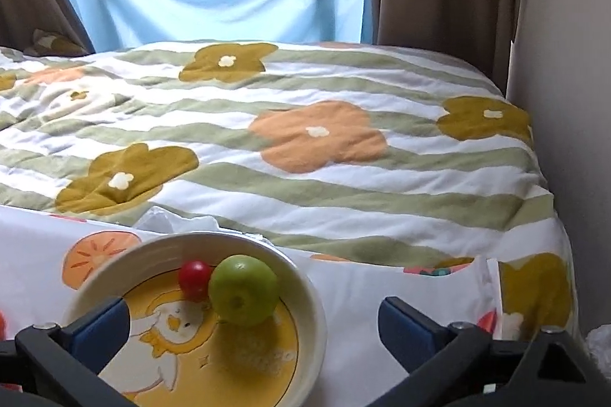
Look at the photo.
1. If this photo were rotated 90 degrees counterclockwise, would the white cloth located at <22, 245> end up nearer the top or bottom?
Bottom
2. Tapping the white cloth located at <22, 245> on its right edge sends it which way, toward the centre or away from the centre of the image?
Away from the centre
